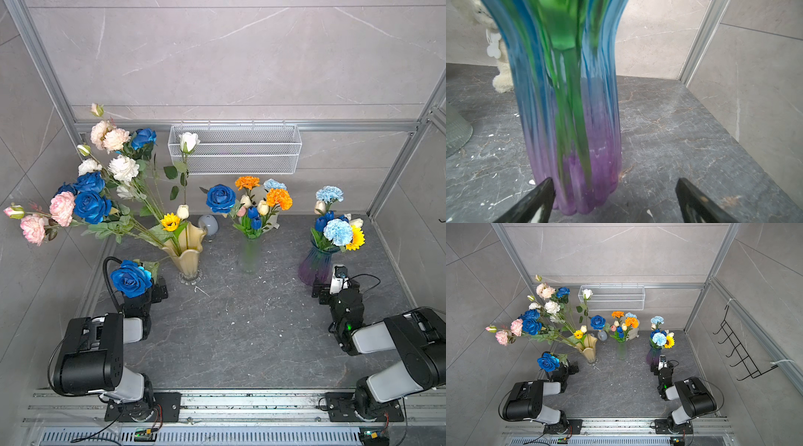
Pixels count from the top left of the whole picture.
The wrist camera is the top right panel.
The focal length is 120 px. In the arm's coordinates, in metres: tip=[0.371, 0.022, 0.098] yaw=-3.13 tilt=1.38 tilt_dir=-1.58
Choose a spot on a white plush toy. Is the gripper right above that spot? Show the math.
White plush toy: pixel (502, 76)
Where the gripper would land: (609, 220)
Error right in the image ≈ -0.267 m
Error up in the image ≈ 0.227 m
Image right, in the arm's axes = (cos(yaw), sin(yaw)) = (cos(-3.13), sin(-3.13)) = (-1.000, -0.012)
Image up, in the arm's axes = (-sin(yaw), cos(yaw)) = (0.012, -1.000)
Move = error right × image right + error up × image up = -0.267 × (-1.000, -0.012) + 0.227 × (0.012, -1.000) = (0.270, -0.224) m
Target = tip + move = (0.371, 0.022) + (0.270, -0.224) = (0.641, -0.202) m
Length of the move = √(0.270² + (-0.224)²) = 0.351 m
Lined up (within 0.02 m)? 0.351 ≥ 0.02, so no
